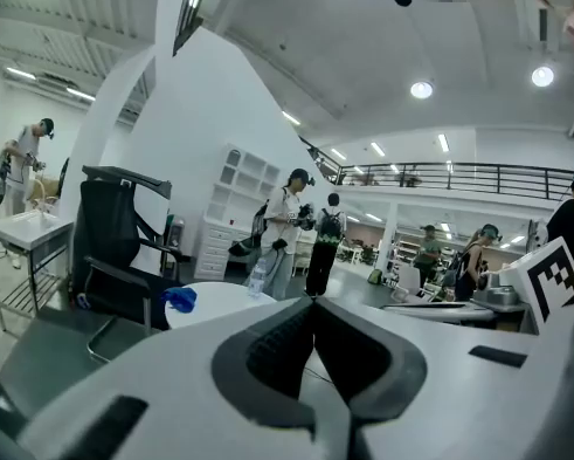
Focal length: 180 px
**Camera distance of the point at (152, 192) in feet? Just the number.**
3.6

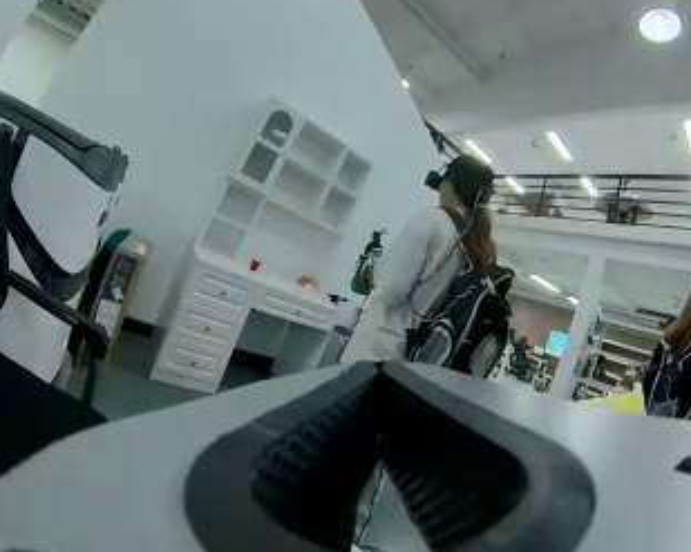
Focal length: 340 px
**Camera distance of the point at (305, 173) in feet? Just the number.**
7.5

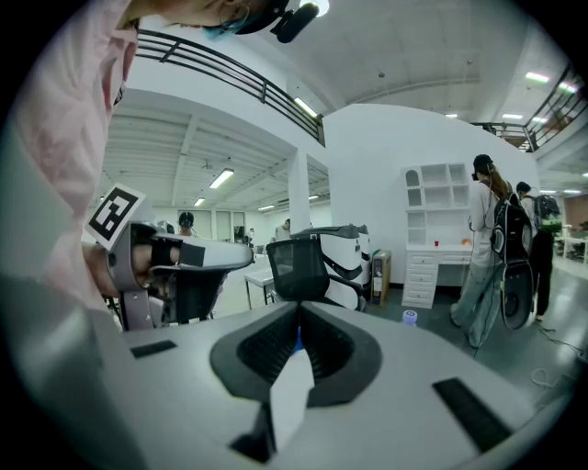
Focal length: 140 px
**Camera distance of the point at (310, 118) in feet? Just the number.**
8.2

